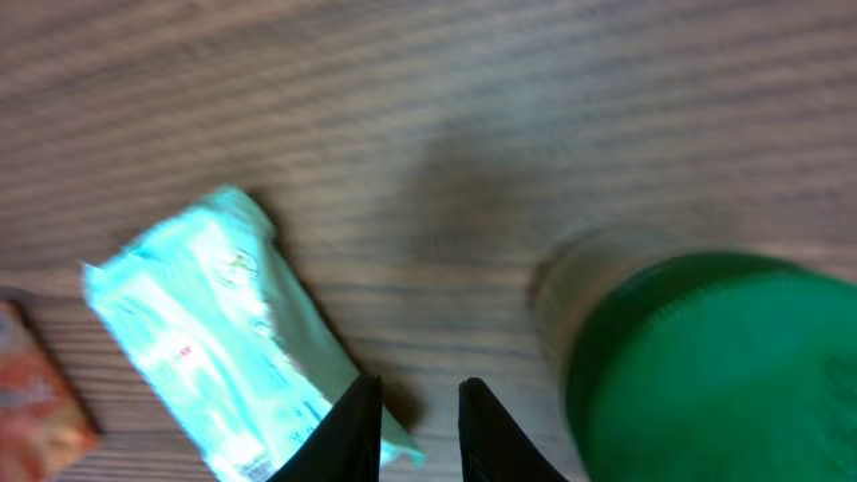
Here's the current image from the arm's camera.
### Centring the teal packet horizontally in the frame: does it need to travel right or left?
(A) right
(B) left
(A)

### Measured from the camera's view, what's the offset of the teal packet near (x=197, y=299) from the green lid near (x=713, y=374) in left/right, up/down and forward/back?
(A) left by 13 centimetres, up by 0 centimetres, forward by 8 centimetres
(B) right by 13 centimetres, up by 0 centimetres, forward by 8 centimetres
(A)

